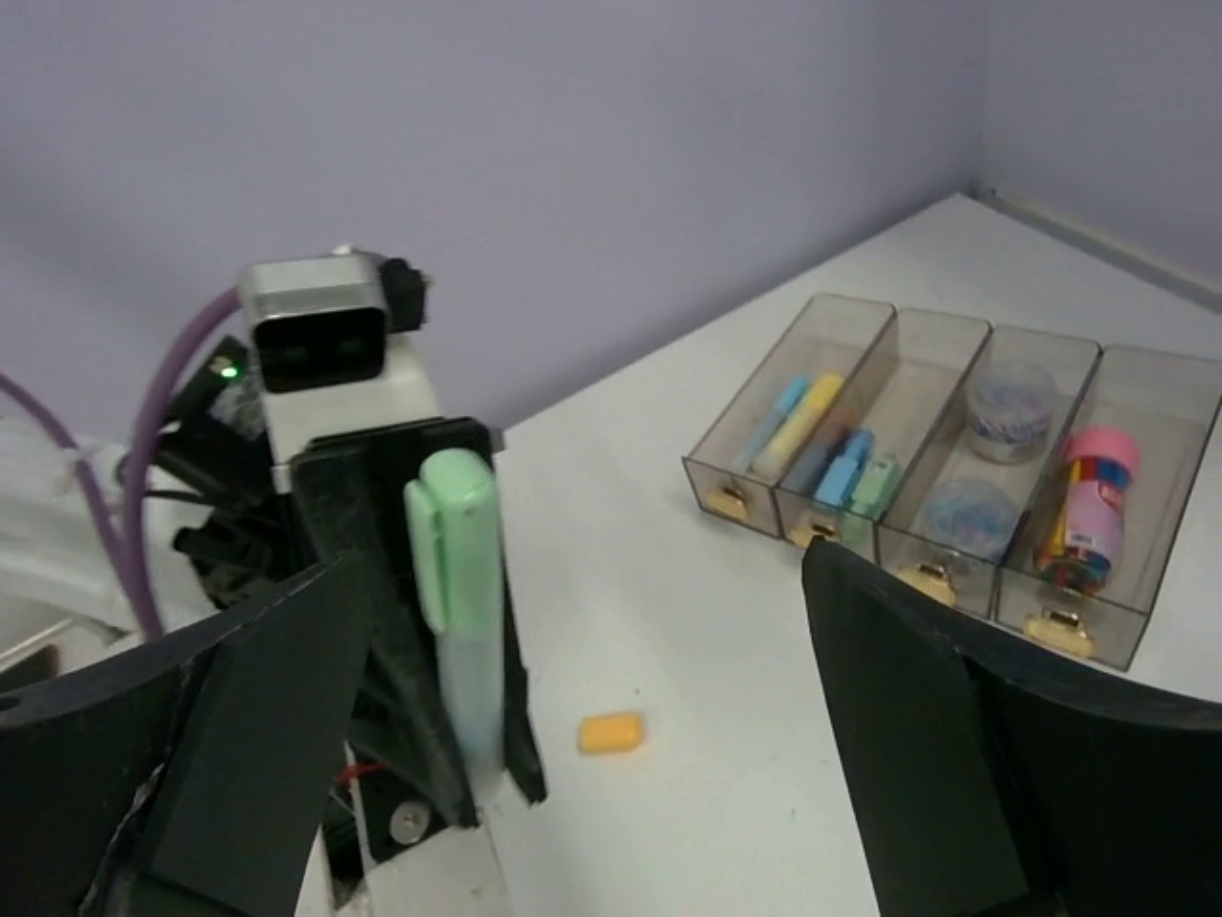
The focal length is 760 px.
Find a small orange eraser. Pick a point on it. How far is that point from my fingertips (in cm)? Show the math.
Where the fingertips would meet: at (588, 561), depth ≈ 14.9 cm
Small orange eraser: at (611, 730), depth ≈ 50.8 cm
Ahead = object depth − fingertip depth = 50.8 − 14.9 = 35.9 cm
Right of the fingertips ≈ 0.3 cm
Down from the fingertips ≈ 16.0 cm
Distance = √(ahead² + right² + down²) = √(35.9² + 0.3² + 16.0²) = 39.3 cm
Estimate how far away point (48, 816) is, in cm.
6.4
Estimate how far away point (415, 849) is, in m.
0.506
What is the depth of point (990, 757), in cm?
7.6
